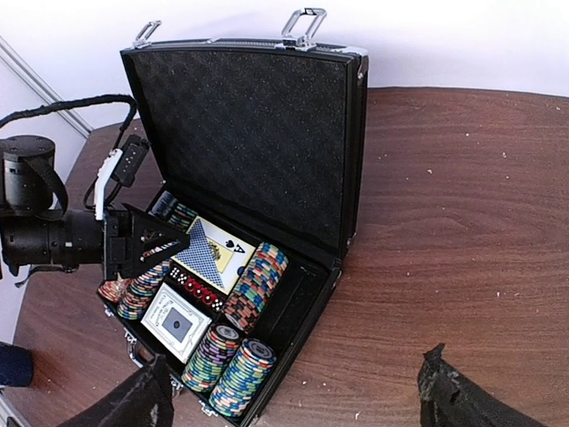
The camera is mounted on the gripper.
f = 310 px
**The spot at (315, 69) is how far from the camera, in centimetres? Use a full sentence.**
The camera sees the spot at (315, 69) at a depth of 19.7cm.

**The spot at (227, 274) is how far from the camera, in centimetres? Use a full sentence.**
The camera sees the spot at (227, 274) at a depth of 34.9cm.

**The spot at (303, 66) is how far from the camera, in centimetres? Use a full sentence.**
The camera sees the spot at (303, 66) at a depth of 20.1cm.

**The spot at (556, 167) is how far from the camera, in centimetres? Use a full sentence.**
The camera sees the spot at (556, 167) at a depth of 29.8cm.

**The spot at (170, 51) is how far from the camera, in centimetres? Use a full sentence.**
The camera sees the spot at (170, 51) at a depth of 26.5cm.

**The spot at (214, 311) is how far from the camera, in centimetres? Use a full sentence.**
The camera sees the spot at (214, 311) at a depth of 34.1cm.

**What's the 3D distance the spot at (227, 274) to the spot at (170, 51), in centimetres? Use a full sentence.**
Measured in 3D, the distance from the spot at (227, 274) to the spot at (170, 51) is 25.1cm.

**Judge whether the spot at (336, 371) lies more than 20cm away from the camera.**
yes

